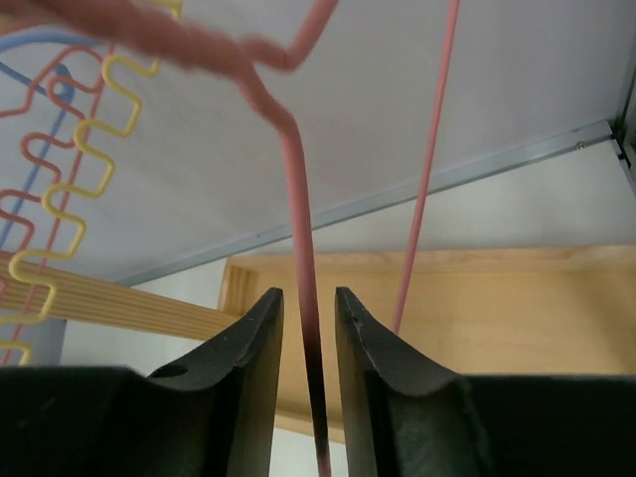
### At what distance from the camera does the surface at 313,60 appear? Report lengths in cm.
about 36.8 cm

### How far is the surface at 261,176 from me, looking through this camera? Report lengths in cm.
about 54.6 cm

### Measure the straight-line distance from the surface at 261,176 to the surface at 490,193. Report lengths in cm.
about 31.0 cm

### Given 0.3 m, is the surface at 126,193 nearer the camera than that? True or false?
false

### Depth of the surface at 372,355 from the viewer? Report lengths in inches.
about 3.3 in

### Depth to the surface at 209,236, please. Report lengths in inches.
about 27.7 in

